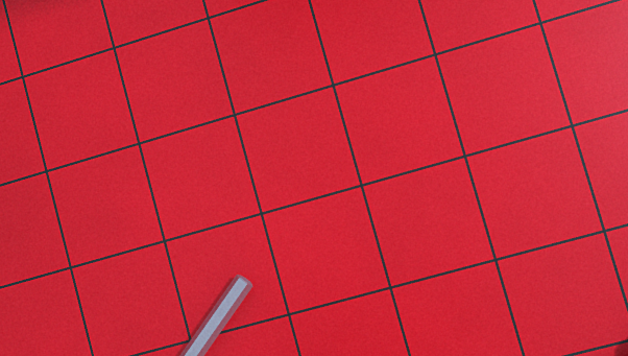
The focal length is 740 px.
What's the spatial distance between the spot at (6, 31) and the spot at (171, 71)?
A. 2.2 cm
B. 4.8 cm
B. 4.8 cm
I want to know how far the spot at (583, 134) is from the camera.
A. 12.8 cm
B. 18.4 cm
B. 18.4 cm
Say the depth of the spot at (447, 204).
A. 18.6 cm
B. 191.7 cm
C. 88.1 cm
D. 40.5 cm
A. 18.6 cm
In three-dimensional space, how far apart are the spot at (586, 321) and the spot at (583, 134)?
A. 1.1 cm
B. 9.2 cm
C. 4.5 cm
D. 2.2 cm
C. 4.5 cm
Could you estimate how far the spot at (197, 160) is from the camera?
A. 12.3 cm
B. 19.3 cm
C. 30.3 cm
D. 7.8 cm
B. 19.3 cm
